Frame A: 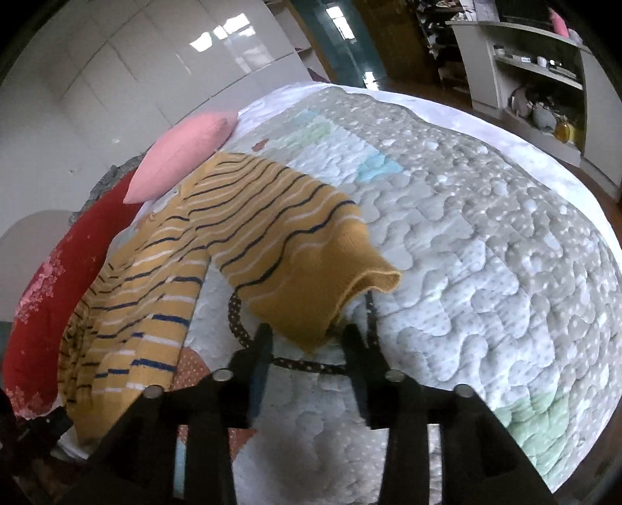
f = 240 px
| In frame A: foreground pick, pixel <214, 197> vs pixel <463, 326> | pixel <463, 326> |
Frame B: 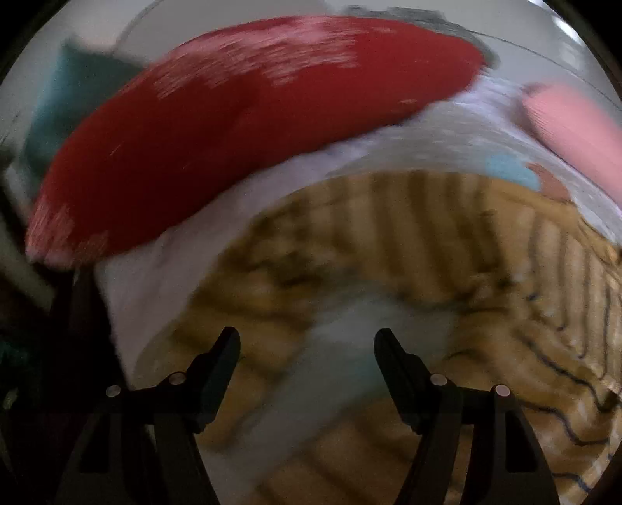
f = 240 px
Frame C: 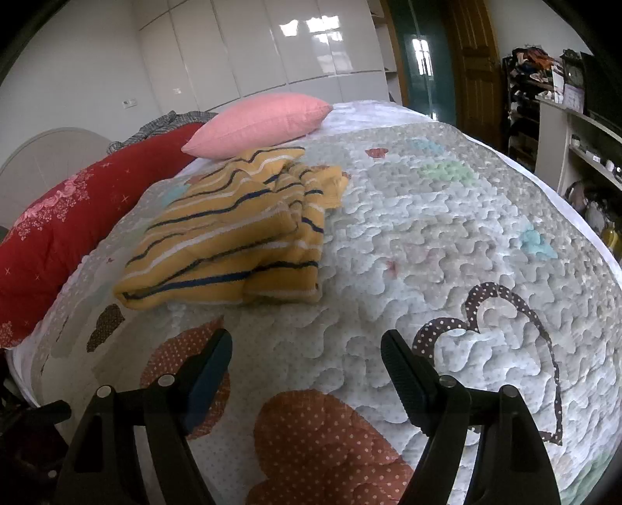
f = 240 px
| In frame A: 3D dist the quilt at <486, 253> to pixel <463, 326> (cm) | 5 |
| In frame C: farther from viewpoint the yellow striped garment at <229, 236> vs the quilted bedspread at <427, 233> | quilted bedspread |
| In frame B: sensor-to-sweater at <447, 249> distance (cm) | 19 |
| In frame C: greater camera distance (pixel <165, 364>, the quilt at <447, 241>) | quilt at <447, 241> |
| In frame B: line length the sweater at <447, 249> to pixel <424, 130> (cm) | 27 |
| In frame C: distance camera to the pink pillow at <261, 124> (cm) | 53 |
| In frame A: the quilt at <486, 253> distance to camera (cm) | 11 |
